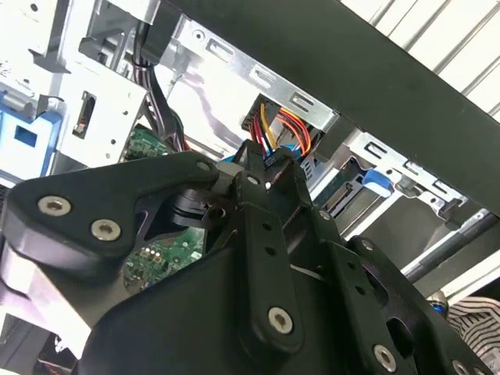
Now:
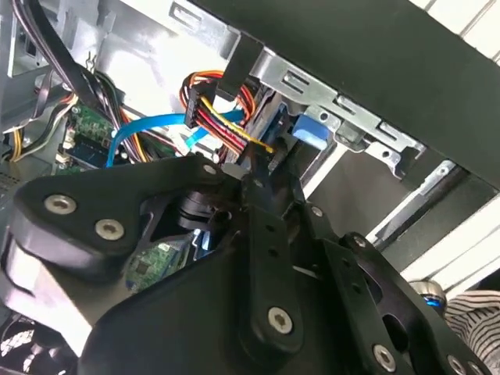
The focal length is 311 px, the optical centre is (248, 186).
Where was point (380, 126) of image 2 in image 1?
[435, 183]
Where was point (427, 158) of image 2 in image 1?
[468, 207]
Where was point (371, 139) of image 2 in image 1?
[423, 189]
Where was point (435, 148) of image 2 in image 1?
[475, 200]
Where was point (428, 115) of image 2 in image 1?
[475, 178]
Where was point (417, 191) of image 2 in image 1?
[457, 230]
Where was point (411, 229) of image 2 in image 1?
[450, 259]
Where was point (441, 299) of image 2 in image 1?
[443, 305]
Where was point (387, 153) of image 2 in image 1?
[434, 200]
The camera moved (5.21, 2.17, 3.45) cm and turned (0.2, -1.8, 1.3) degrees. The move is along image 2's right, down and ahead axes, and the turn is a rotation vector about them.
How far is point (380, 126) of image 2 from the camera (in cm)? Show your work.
Match in image 1: (435, 183)
Lens distortion: small
With the camera's turn undone = (435, 183) rotated by (-0.2, 1.8, -1.3) degrees = (448, 180)
Disparity in x = 448 - 380 = 68 px
Pixels from centre = 448 - 248 = 200 px
Depth = (focal length · move right - pixels from centre · move ahead) / disparity = (311 · 5.21 - 200 · 3.45) / 68 = (1620.31 - 690) / 68 = 930.31 / 68 = 13.7 cm
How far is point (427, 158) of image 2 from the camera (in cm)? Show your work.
Match in image 1: (468, 207)
Lens distortion: small
With the camera's turn undone = (468, 207) rotated by (-0.2, 1.8, -1.3) degrees = (483, 203)
Disparity in x = 483 - 427 = 56 px
Pixels from centre = 483 - 248 = 235 px
Depth = (focal length · move right - pixels from centre · move ahead) / disparity = (311 · 5.21 - 235 · 3.45) / 56 = (1620.31 - 810.75) / 56 = 809.56 / 56 = 14.5 cm
